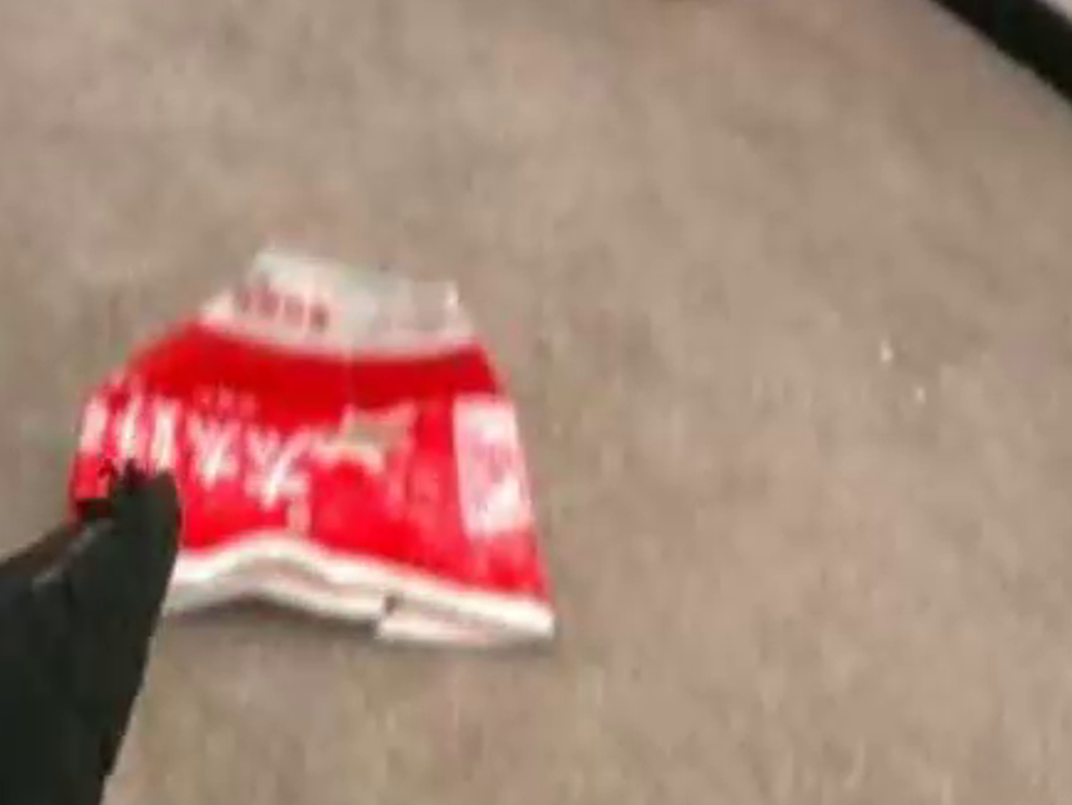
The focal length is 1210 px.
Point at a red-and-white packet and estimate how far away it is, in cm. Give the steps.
Pixel: (328, 414)
Endpoints: (86, 413), (525, 469)
Apparent size = √((525 - 86)² + (469 - 413)²) = 443 px
Physical size ≈ 14.8 cm
Depth = focal length · physical size / apparent size = 1210 · 14.8 / 443 = 40.4 cm
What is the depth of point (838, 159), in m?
0.766
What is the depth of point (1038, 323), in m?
0.731
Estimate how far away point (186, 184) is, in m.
0.512
